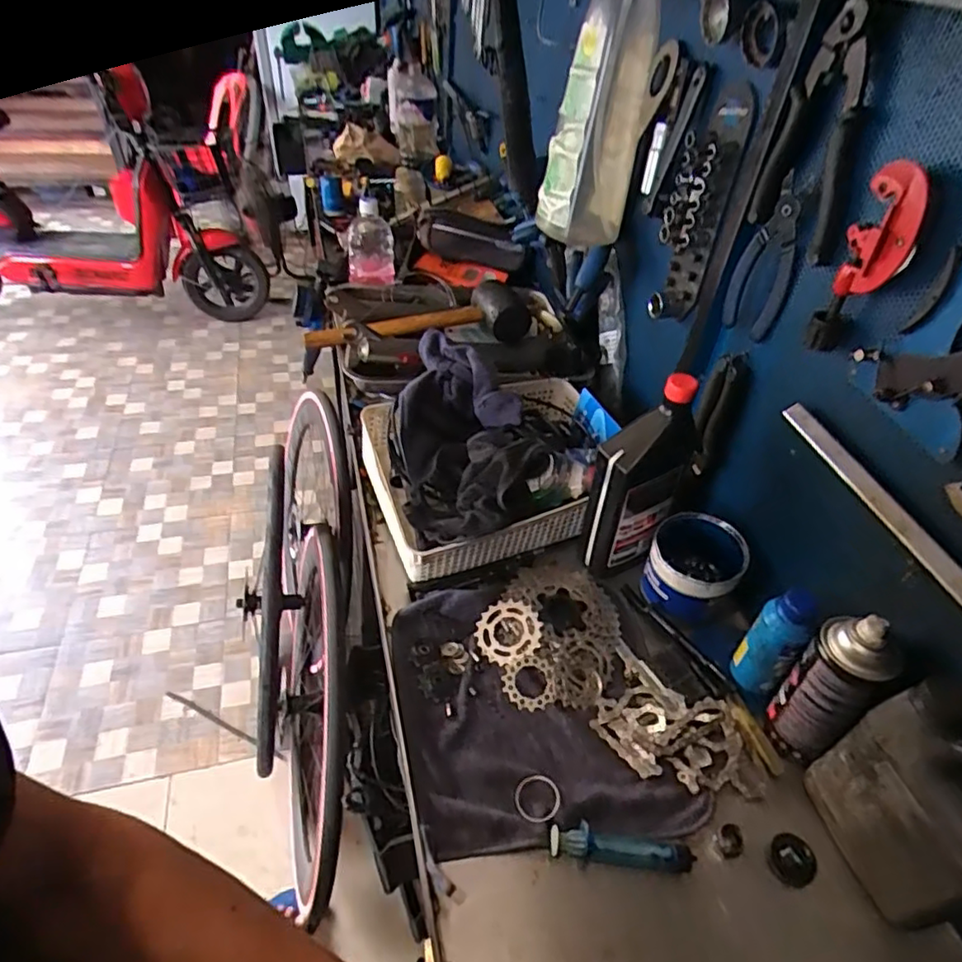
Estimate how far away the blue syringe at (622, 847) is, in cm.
53.0
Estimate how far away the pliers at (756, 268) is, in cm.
62.4
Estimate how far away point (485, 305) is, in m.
0.887
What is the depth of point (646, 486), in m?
0.664
